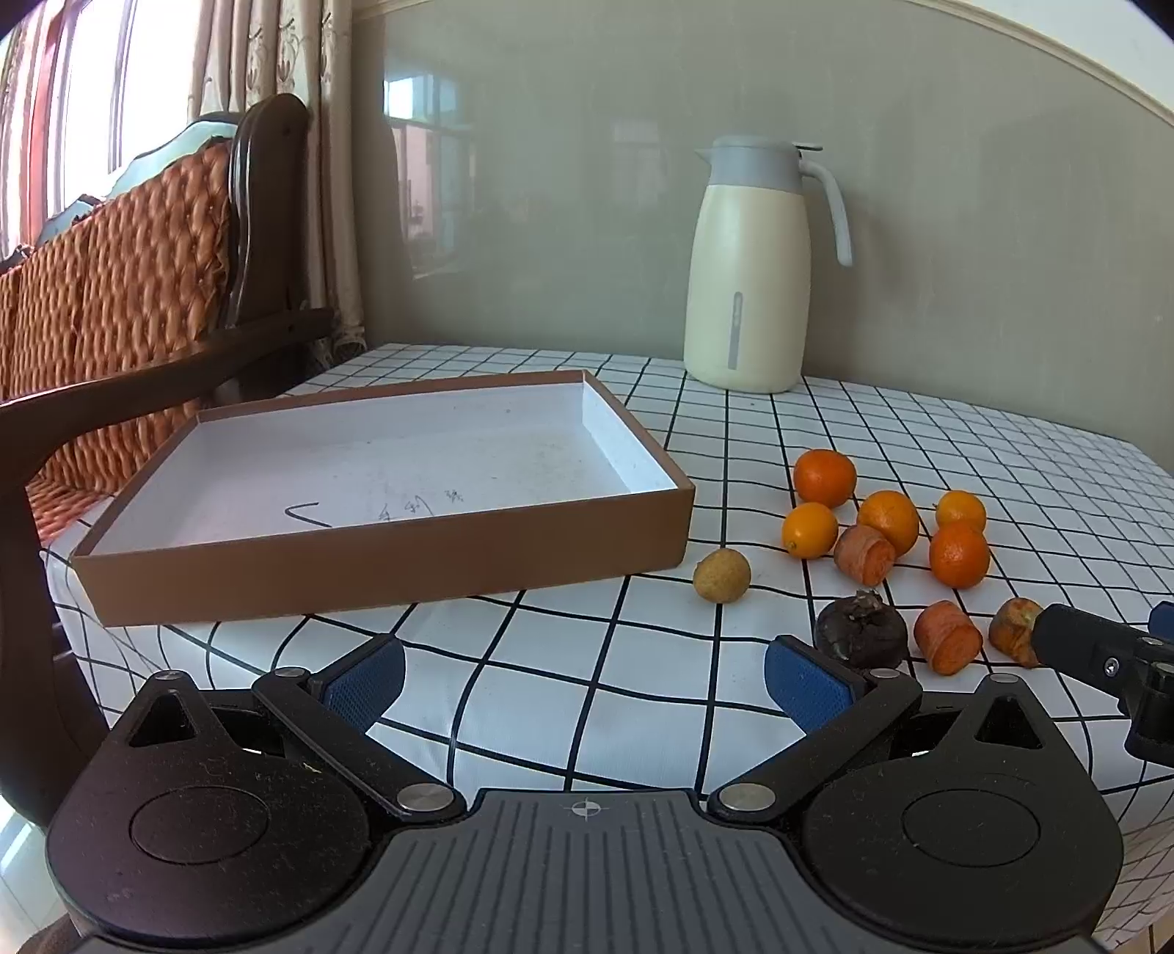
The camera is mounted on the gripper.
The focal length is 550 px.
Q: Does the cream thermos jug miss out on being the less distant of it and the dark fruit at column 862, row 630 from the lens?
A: yes
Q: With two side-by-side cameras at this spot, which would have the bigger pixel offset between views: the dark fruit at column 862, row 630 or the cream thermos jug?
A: the dark fruit
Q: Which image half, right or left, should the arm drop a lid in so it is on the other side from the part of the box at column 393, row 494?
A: right
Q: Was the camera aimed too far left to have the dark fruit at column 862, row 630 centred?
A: yes
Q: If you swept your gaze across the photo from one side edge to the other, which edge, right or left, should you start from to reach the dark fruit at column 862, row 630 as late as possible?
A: left
